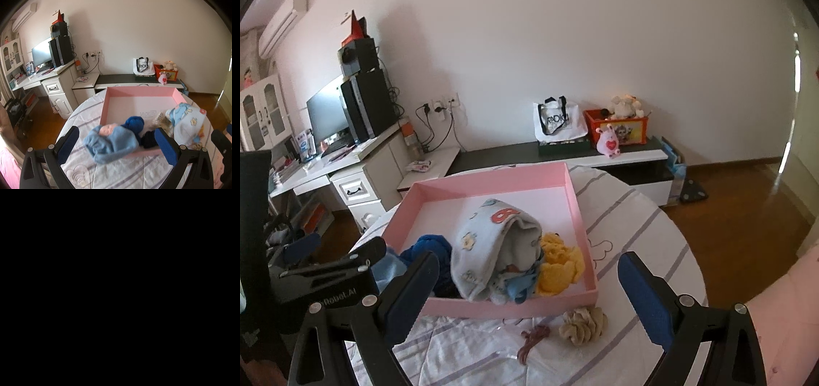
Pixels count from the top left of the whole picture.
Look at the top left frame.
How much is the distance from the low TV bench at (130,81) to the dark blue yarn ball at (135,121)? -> 40.2 in
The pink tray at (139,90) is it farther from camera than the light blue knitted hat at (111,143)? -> yes
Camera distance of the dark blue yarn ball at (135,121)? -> 8.5 in
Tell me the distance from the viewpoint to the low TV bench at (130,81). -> 46.2 in
